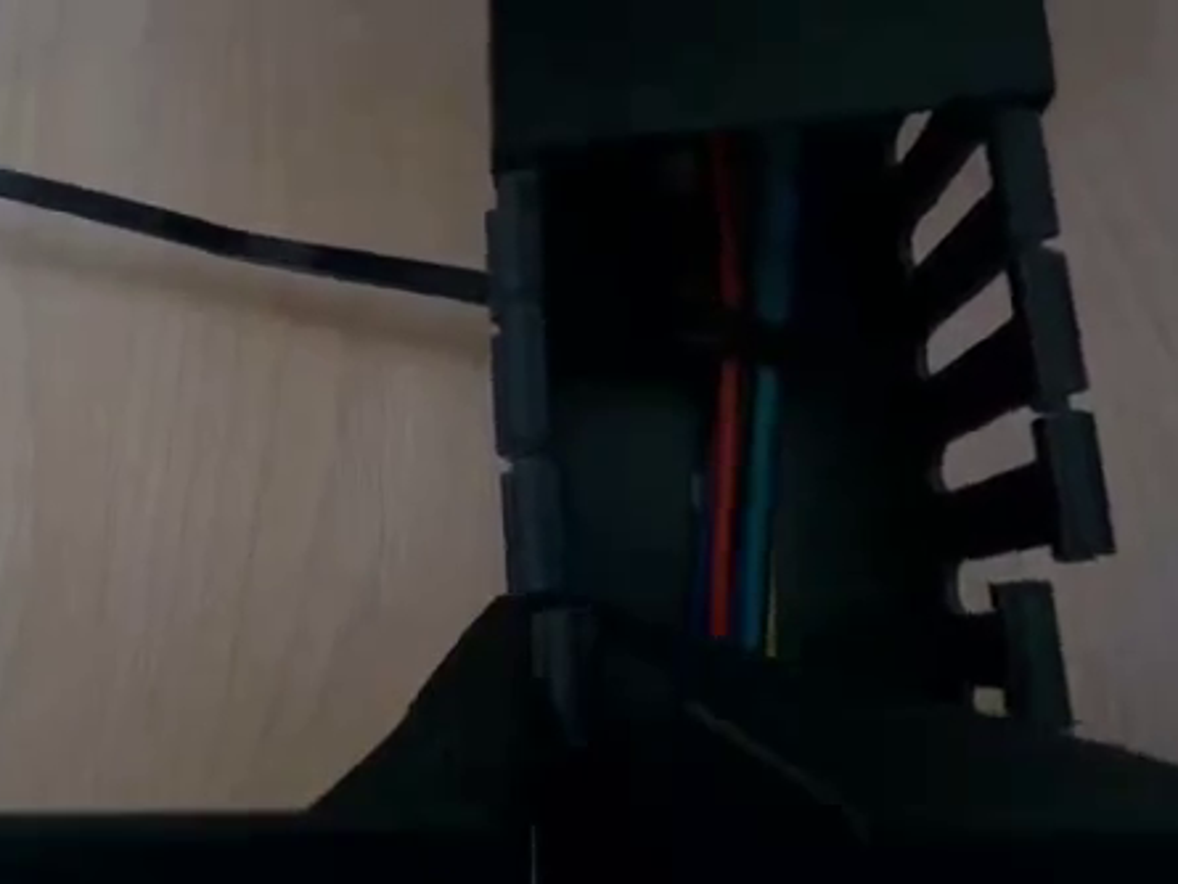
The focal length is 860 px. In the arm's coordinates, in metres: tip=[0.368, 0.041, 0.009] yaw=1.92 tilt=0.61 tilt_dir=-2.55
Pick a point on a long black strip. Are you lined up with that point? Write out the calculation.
Long black strip: at (350, 265)
Going straight down, the gripper lands at: (553, 640)
Offset right in the picture ~ -0.030 m
Offset up in the picture ~ 0.058 m
Picture right, in the arm's axes = (cos(yaw), sin(yaw)) = (cos(1.92), sin(1.92)) = (-0.342, 0.940)
Picture up, in the arm's axes = (-sin(yaw), cos(yaw)) = (-0.940, -0.342)
Move = offset right * picture right + offset up * picture up = -0.030 * (-0.342, 0.940) + 0.058 * (-0.940, -0.342) = (-0.044, -0.048) m
New position = tip + move = (0.368, 0.041) + (-0.044, -0.048) = (0.324, -0.007) m
Length of the move = sqrt((-0.044)**2 + (-0.048)**2) = 0.065 m
Lined up (within 0.02 m)? 0.065 >= 0.02, so no
